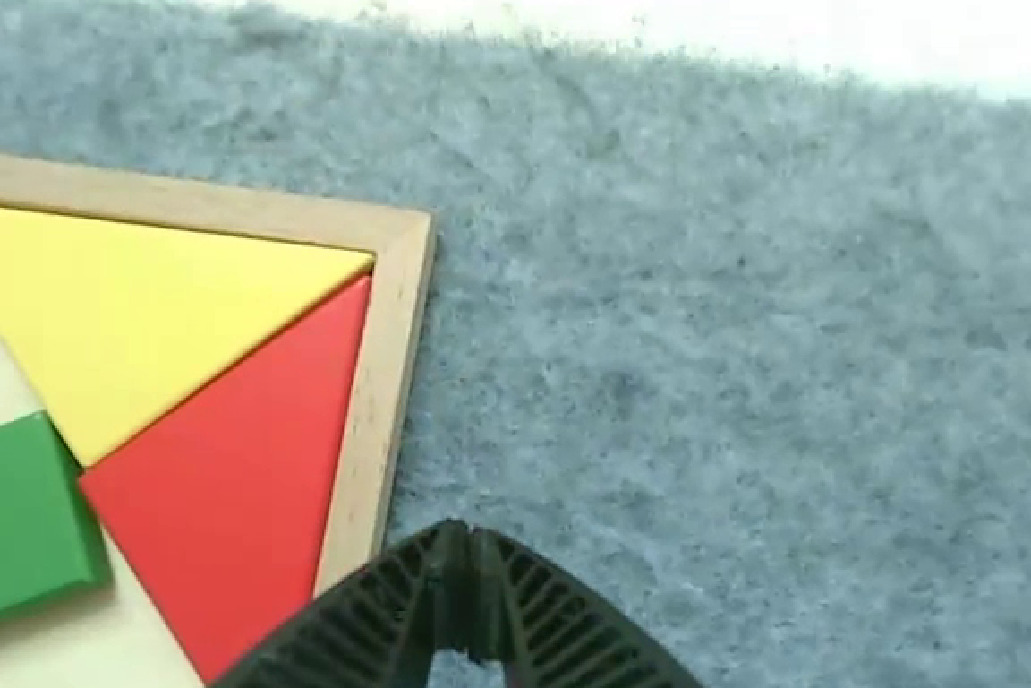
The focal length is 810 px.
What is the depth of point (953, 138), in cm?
16.4
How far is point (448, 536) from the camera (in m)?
0.123
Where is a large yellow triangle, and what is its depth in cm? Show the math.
Pixel: (117, 316)
Edges: (124, 441), (150, 225)
Size in pixels = √((150 − 124)² + (441 − 225)²) = 218 px
Physical size ≈ 4.2 cm
Depth = focal length × physical size ÷ size in pixels = 810 × 4.2 ÷ 218 = 15.6 cm
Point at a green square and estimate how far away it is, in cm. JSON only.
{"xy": [13, 527], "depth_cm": 15.3}
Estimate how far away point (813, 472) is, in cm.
15.6
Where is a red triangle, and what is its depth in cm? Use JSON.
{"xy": [212, 500], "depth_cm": 15.2}
